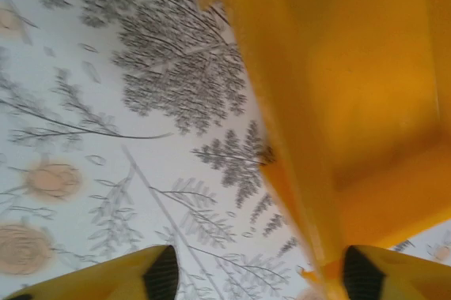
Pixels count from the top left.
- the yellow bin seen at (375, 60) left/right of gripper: Right.
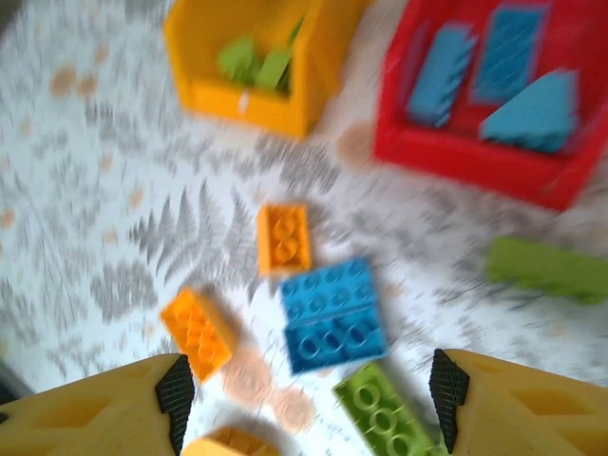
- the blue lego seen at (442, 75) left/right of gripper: Right.
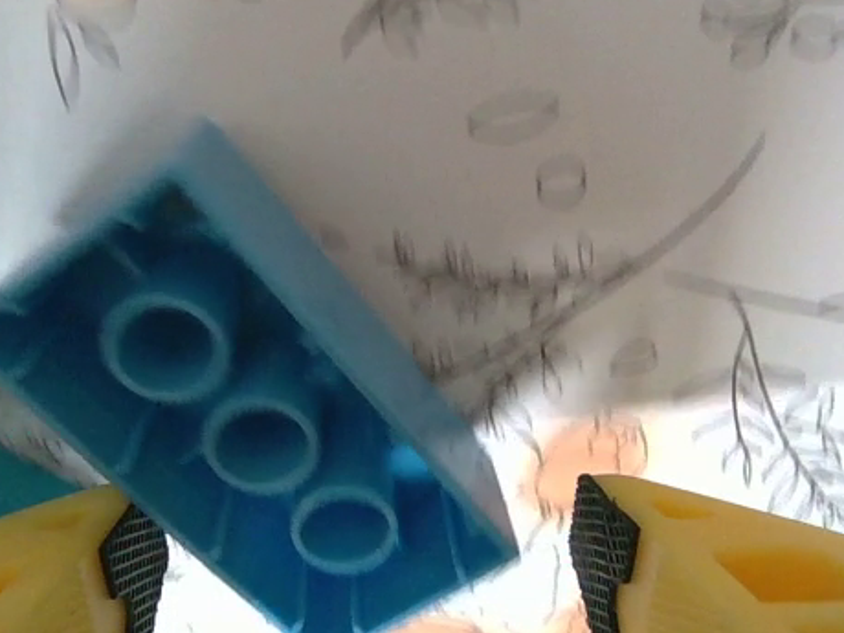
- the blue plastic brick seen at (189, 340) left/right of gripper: Left.
